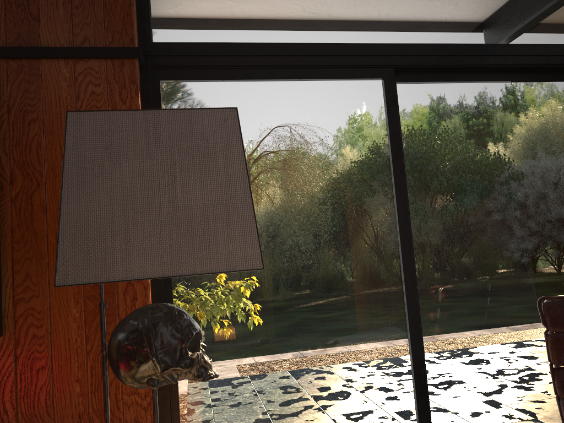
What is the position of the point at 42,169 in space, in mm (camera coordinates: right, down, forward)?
(-893, -155, 1818)

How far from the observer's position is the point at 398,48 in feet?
7.26

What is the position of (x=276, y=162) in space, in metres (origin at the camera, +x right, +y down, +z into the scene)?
(-0.02, -0.21, 2.07)

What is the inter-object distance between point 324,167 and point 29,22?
129cm

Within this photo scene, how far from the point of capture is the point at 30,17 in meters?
1.87

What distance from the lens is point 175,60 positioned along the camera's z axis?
202cm

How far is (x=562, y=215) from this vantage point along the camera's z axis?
235cm

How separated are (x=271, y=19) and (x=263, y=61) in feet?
0.69

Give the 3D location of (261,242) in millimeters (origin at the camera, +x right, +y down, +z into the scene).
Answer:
(-86, 127, 2023)

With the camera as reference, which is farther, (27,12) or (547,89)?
(547,89)

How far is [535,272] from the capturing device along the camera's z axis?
7.52 ft

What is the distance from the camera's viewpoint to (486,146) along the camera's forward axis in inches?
91.1

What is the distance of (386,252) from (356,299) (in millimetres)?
245

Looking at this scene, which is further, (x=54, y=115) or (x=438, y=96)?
(x=438, y=96)

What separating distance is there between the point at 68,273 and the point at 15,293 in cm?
123

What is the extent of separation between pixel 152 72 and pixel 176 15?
28cm

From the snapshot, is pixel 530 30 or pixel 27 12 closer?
pixel 27 12

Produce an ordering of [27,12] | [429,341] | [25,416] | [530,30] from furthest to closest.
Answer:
1. [530,30]
2. [429,341]
3. [27,12]
4. [25,416]

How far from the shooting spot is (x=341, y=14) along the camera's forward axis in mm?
2199

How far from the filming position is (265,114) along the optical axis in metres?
2.08

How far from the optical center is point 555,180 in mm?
2365

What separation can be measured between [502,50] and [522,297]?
3.81 ft

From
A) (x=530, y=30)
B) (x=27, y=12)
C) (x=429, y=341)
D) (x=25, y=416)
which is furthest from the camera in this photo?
(x=530, y=30)
